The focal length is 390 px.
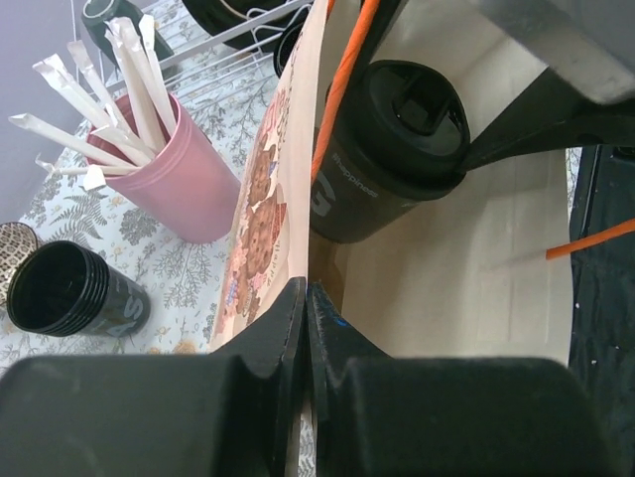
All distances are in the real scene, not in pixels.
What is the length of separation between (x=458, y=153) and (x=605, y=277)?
10.78 inches

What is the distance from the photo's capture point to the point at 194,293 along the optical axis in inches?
18.10

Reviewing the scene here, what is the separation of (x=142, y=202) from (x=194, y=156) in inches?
2.79

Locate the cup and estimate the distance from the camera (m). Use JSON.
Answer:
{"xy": [397, 149], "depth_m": 0.192}

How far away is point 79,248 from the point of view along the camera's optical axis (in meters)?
0.371

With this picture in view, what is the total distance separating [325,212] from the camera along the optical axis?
245 millimetres

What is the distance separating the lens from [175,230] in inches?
17.74

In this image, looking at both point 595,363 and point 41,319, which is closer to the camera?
point 595,363

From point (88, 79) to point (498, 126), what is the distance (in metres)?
0.363

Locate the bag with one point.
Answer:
[466, 278]

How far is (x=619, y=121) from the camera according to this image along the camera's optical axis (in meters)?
0.124

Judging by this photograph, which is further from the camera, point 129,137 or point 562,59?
point 129,137

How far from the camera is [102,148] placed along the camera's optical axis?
37.8 centimetres

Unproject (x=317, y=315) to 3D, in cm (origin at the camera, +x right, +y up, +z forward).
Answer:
(0.2, -1.9, 10.4)

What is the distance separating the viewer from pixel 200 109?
1.878 feet

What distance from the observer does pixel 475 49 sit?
0.741 feet

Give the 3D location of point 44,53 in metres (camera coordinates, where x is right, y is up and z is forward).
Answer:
(-0.399, 0.283, 0.577)

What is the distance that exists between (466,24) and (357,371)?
0.806ft

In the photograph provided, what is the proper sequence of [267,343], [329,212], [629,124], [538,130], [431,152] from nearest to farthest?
[267,343]
[629,124]
[538,130]
[431,152]
[329,212]
